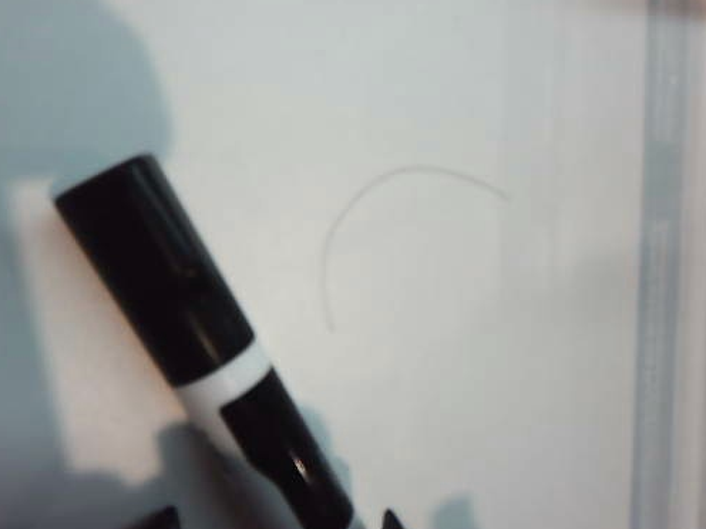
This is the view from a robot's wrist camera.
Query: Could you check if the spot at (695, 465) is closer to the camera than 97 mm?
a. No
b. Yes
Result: a. No
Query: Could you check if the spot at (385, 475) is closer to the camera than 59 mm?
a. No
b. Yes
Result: a. No
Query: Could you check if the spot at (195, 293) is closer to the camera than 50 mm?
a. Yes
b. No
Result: b. No
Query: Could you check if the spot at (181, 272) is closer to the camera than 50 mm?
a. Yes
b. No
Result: b. No
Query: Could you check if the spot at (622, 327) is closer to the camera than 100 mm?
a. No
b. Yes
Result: a. No
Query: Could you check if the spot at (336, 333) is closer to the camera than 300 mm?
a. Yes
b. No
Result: a. Yes
